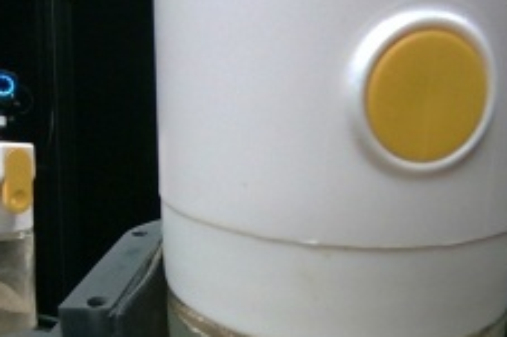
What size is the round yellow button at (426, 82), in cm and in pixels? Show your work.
True span ≈ 1.4 cm
Opposite edges: (426, 30), (426, 161)
Span in the image = 161 - 30 = 131 px
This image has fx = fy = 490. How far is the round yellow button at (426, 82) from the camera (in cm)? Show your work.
Distance from the camera = focal length × true span / span in the image = 490 × 1.4 / 131 = 5.2 cm
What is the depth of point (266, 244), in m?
0.060
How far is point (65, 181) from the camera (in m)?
1.281
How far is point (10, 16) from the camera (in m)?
1.205
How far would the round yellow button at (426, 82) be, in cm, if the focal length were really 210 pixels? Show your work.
Distance from the camera = focal length × true span / span in the image = 210 × 1.4 / 131 = 2.2 cm
